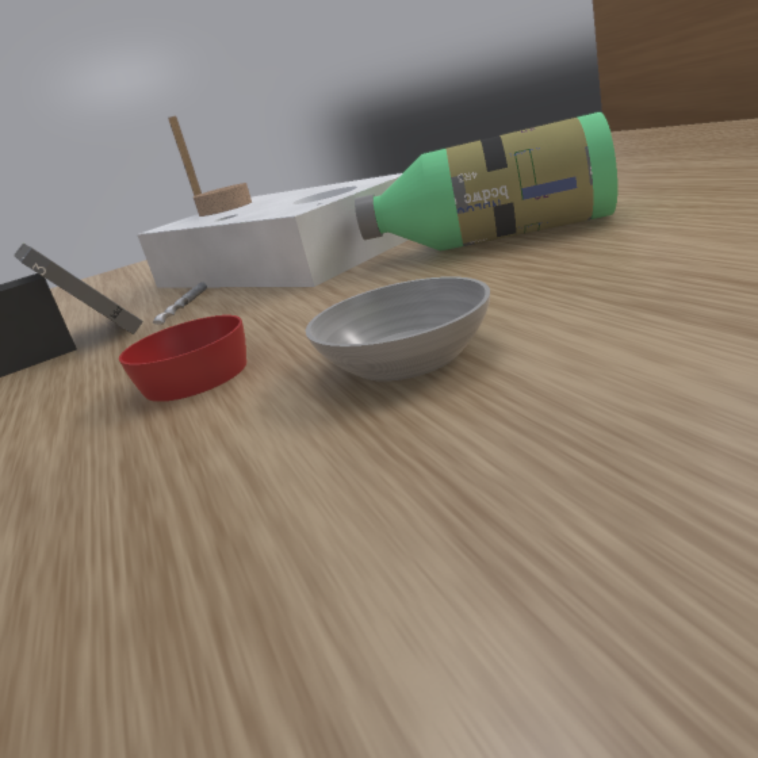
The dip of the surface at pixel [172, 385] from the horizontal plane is 77 degrees.
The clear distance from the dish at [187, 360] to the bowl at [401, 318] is 0.044 m.
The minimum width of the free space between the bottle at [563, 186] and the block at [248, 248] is 0.005 m.
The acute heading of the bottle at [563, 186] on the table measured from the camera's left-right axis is 5 degrees.
